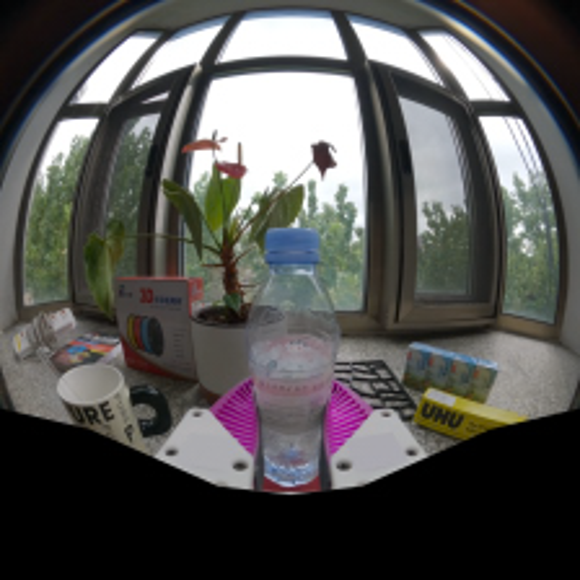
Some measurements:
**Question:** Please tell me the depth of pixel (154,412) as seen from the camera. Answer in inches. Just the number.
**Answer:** 11.1

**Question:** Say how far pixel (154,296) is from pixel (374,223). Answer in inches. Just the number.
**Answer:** 25.6

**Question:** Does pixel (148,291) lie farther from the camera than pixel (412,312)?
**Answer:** No.

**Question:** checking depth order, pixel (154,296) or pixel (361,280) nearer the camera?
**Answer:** pixel (154,296)

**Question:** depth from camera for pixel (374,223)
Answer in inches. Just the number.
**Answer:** 26.7

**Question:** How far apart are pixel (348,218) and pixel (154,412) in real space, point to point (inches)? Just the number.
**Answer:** 29.1

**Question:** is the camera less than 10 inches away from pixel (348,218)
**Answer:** No.

